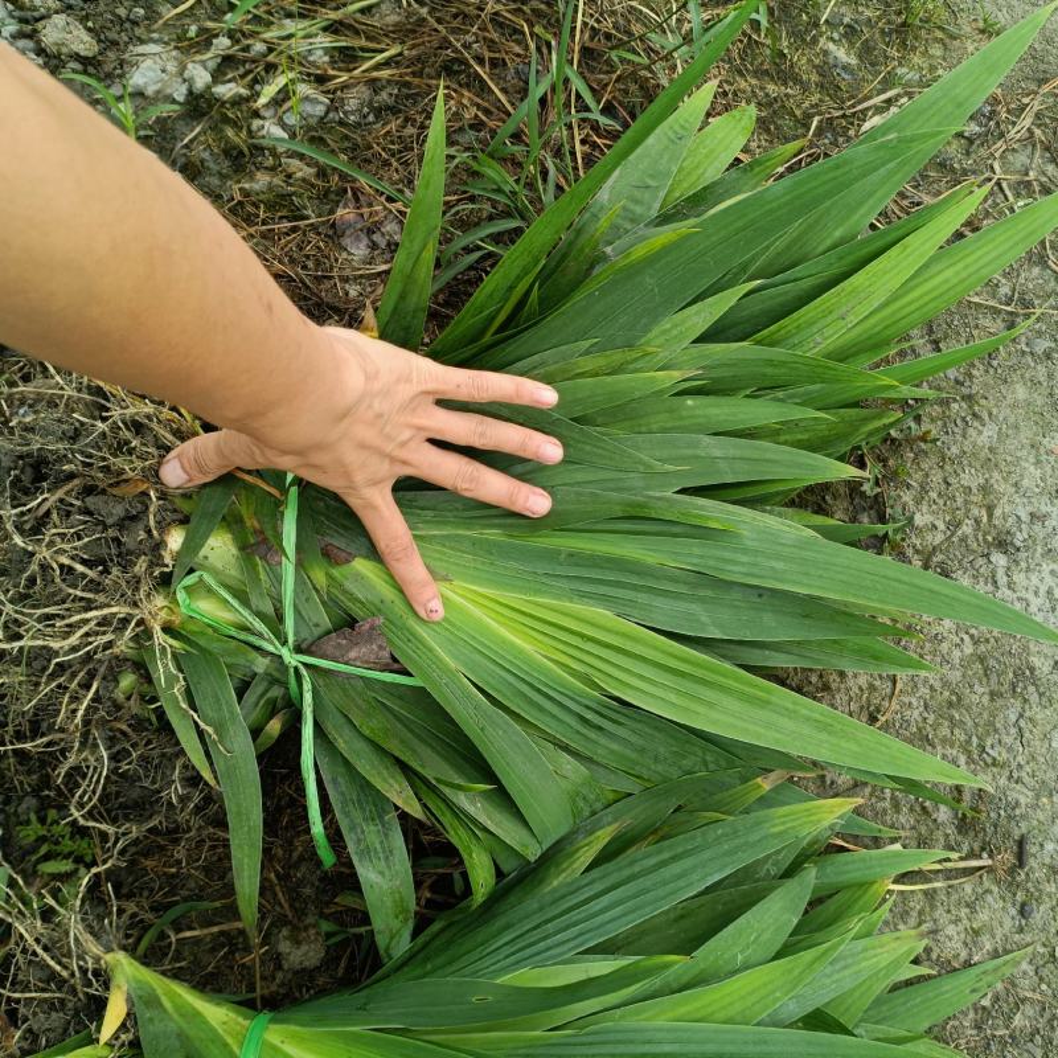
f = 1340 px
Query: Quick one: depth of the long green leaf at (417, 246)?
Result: Approximately 0.684 m.
